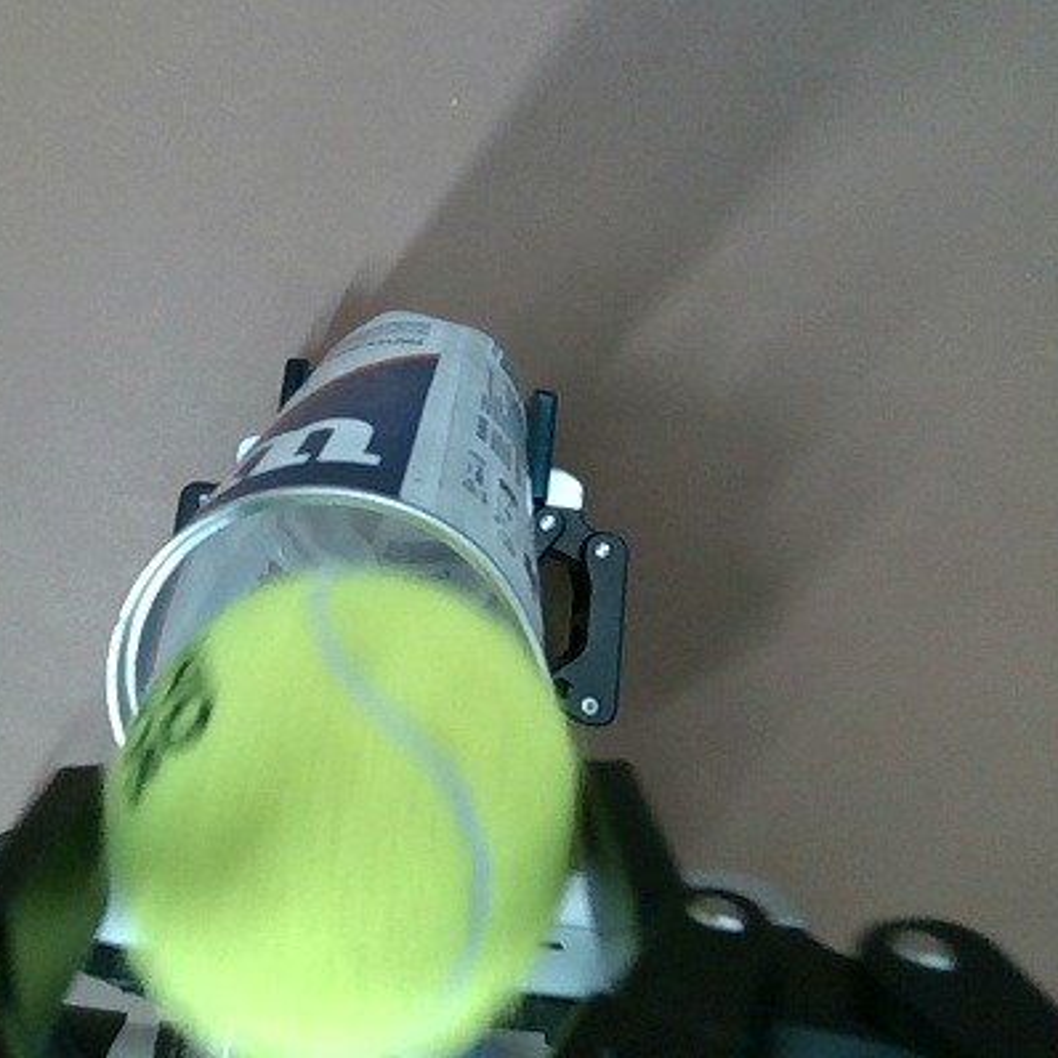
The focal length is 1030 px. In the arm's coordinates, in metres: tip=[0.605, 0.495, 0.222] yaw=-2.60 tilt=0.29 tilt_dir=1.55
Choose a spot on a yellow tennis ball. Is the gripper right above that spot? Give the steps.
Yellow tennis ball: pixel (346, 804)
Going straight down, the gripper lands at: (344, 798)
Error right in the picture ≈ 0.007 m
Error up in the picture ≈ 0.024 m
Picture right, in the arm's axes = (cos(yaw), sin(yaw)) = (cos(-2.60), sin(-2.60)) = (-0.857, -0.516)
Picture up, in the arm's axes = (-sin(yaw), cos(yaw)) = (0.516, -0.857)
Move = error right * picture right + error up * picture up = 0.007 * (-0.857, -0.516) + 0.024 * (0.516, -0.857) = (0.006, -0.024) m
Target = tip + move = (0.605, 0.495) + (0.006, -0.024) = (0.611, 0.471) m
Length of the move = sqrt(0.006^2 + (-0.024)^2) = 0.025 m
Lined up (within 0.02 m)? 0.025 >= 0.02, so no
